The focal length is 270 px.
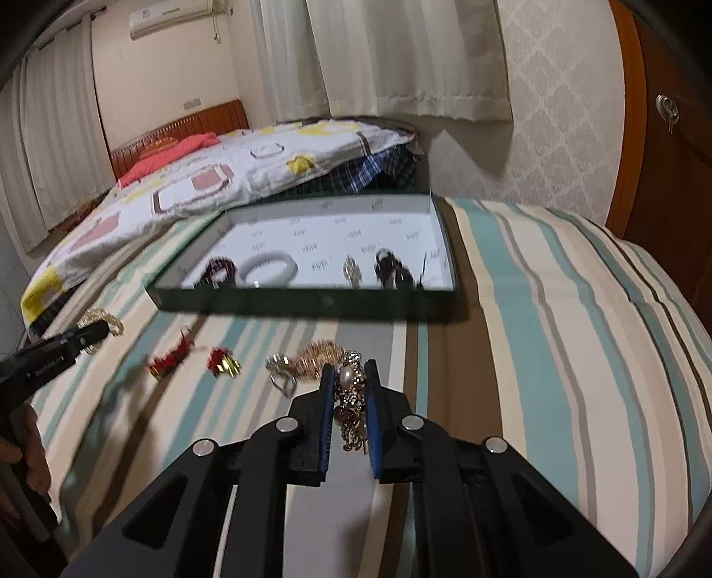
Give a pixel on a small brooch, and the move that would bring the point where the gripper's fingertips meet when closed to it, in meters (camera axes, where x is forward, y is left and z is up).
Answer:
[351, 270], offset (0.143, -0.003, 0.071)

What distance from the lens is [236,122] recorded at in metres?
2.075

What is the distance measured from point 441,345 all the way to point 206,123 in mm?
2839

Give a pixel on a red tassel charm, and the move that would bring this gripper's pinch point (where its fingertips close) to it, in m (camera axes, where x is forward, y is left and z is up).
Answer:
(171, 353), offset (0.081, 0.162, -0.008)

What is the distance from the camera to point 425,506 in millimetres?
46

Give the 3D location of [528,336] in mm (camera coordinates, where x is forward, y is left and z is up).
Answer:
(188, -150, -26)

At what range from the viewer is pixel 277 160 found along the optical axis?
2.400ft

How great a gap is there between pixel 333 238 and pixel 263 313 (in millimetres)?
143

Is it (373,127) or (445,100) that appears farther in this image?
(373,127)

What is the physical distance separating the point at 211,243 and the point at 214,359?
0.799 feet

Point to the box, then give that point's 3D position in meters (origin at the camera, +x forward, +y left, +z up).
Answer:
(311, 300), at (0.220, 0.029, 0.004)

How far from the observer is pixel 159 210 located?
22.96 inches

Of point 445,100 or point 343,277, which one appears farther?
point 445,100

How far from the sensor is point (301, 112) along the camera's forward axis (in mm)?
1114

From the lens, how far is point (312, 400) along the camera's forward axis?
0.090 m

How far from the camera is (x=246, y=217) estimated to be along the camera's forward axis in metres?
0.408

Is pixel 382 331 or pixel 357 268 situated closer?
pixel 382 331

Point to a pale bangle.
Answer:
(267, 267)

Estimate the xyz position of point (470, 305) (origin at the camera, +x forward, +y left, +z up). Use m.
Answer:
(0.221, -0.107, 0.000)

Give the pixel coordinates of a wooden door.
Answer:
[667, 155]

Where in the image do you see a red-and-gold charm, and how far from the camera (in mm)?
(224, 362), 203 mm

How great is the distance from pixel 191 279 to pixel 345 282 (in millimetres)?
210

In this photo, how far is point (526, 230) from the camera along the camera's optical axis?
0.978 feet
